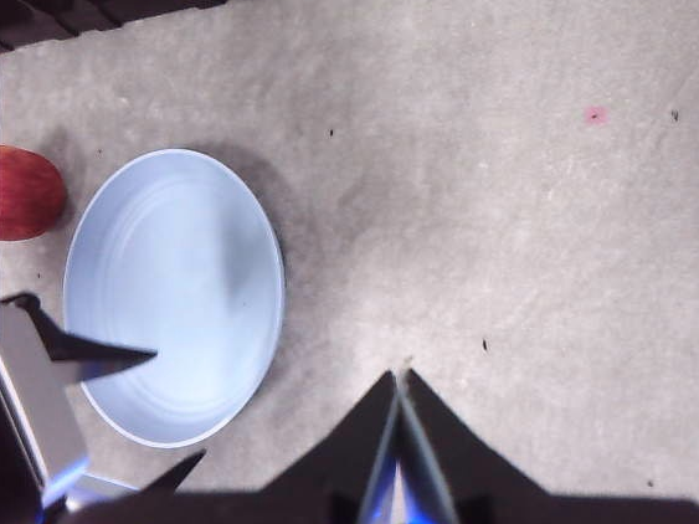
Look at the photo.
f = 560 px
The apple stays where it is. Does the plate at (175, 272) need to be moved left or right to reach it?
Left
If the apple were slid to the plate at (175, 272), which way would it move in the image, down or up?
Down
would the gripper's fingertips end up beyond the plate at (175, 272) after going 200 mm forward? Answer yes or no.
No
